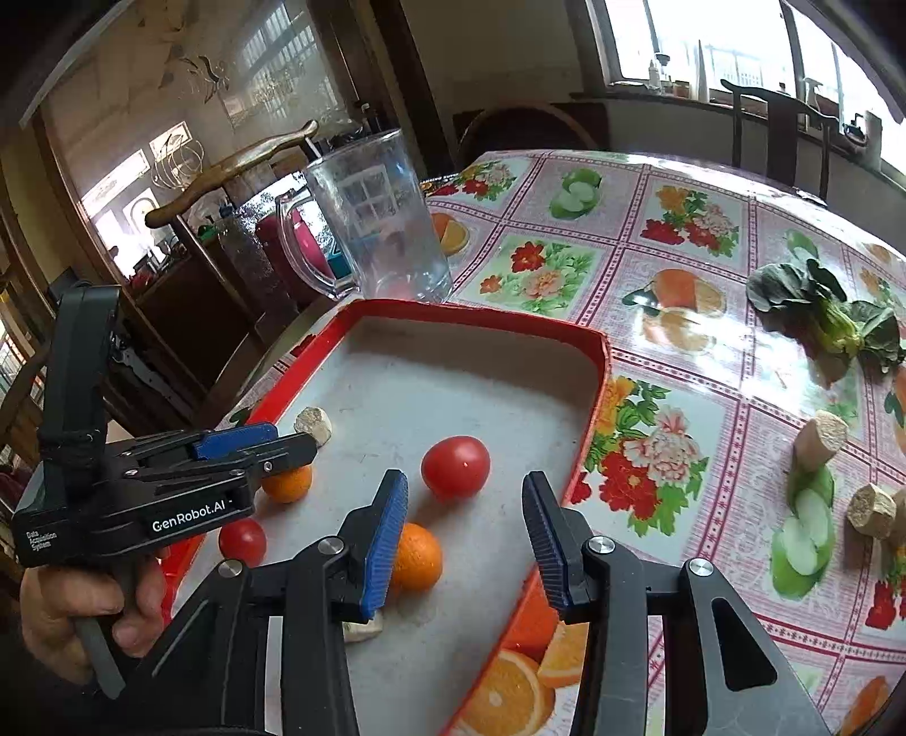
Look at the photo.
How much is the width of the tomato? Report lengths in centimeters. 3.4
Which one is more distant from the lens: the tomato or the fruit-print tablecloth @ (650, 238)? fruit-print tablecloth
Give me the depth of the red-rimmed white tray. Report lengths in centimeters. 22.7
